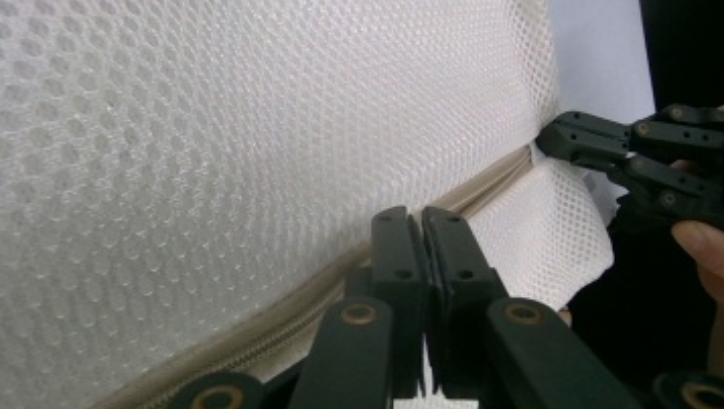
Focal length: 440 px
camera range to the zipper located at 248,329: 9.5 centimetres.
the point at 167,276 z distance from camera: 10.1 centimetres.
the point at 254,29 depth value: 11.7 centimetres.
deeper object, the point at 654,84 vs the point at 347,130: The point at 654,84.
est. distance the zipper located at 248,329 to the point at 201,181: 3.7 centimetres.
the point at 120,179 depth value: 9.5 centimetres.
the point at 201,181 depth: 10.7 centimetres.
